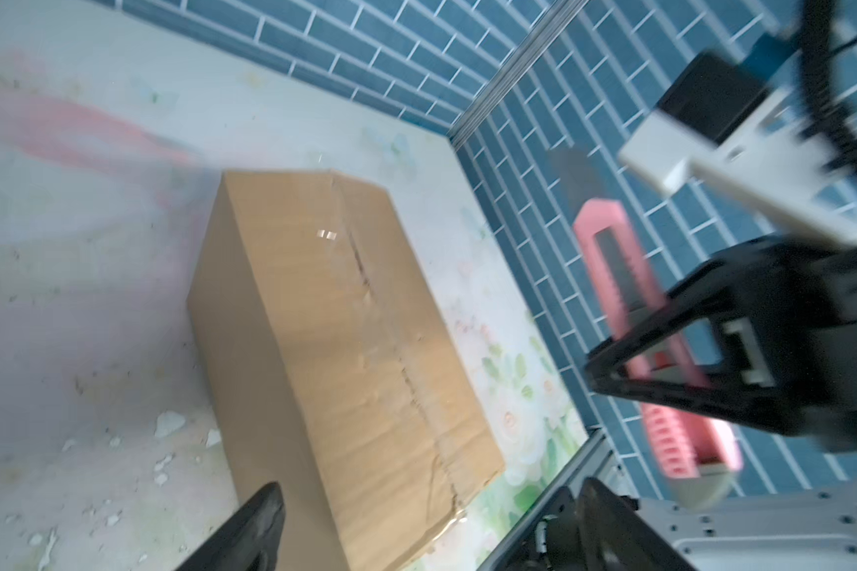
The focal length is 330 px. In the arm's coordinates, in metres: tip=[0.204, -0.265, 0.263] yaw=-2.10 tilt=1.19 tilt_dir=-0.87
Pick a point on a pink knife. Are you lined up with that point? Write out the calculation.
Pink knife: pixel (635, 307)
Going straight down, the gripper lands at: (213, 531)
Error right in the picture ~ 0.109 m
Error up in the picture ~ 0.083 m
Picture right, in the arm's axes = (cos(yaw), sin(yaw)) = (cos(-2.10), sin(-2.10)) = (-0.505, -0.863)
Picture up, in the arm's axes = (-sin(yaw), cos(yaw)) = (0.863, -0.505)
Move = error right * picture right + error up * picture up = 0.109 * (-0.505, -0.863) + 0.083 * (0.863, -0.505) = (0.017, -0.136) m
New position = tip + move = (0.204, -0.265) + (0.017, -0.136) = (0.221, -0.401) m
Distance to move = sqrt(0.017**2 + (-0.136)**2) = 0.137 m
Lined up (within 0.02 m)? 0.137 >= 0.02, so no
